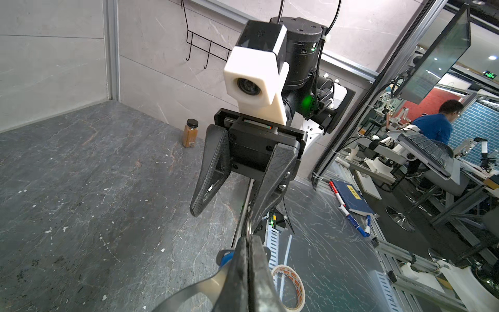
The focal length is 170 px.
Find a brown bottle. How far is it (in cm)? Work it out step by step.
Location: (189, 135)
Edge pixels: (187, 147), (193, 119)
Apparent size = √((193 − 187)² + (147 − 119)²) = 29 px
Real size ≈ 11.2 cm
Depth = focal length × real size / apparent size = 170 × 11.2 / 29 = 65.7 cm
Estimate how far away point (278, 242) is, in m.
0.521
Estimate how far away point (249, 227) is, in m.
0.125
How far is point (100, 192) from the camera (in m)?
0.452
